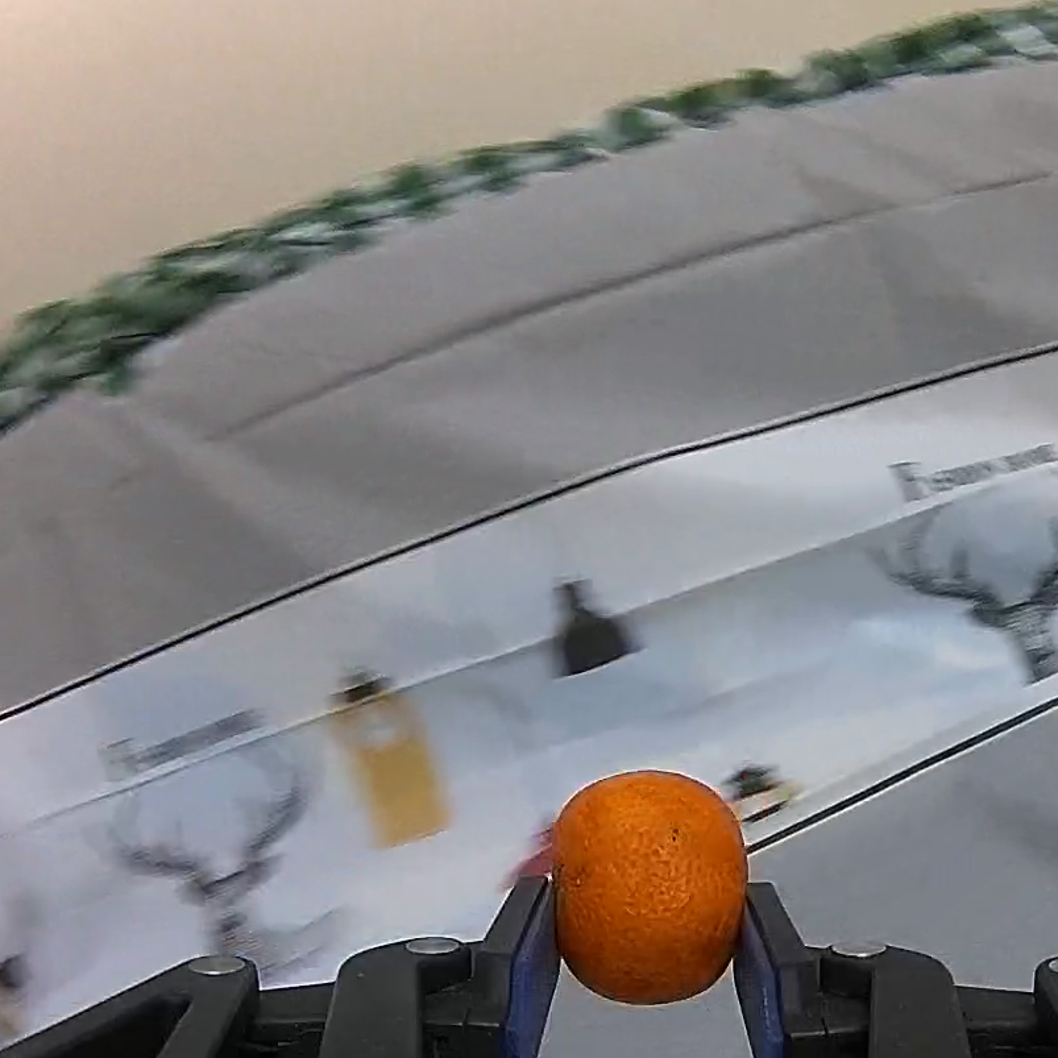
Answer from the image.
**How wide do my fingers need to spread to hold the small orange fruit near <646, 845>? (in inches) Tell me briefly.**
Measured across, the small orange fruit near <646, 845> comes to 1.0 inches.

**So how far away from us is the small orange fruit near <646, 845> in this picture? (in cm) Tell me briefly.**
The estimated depth of the small orange fruit near <646, 845> from the camera is 13.0 centimetres.

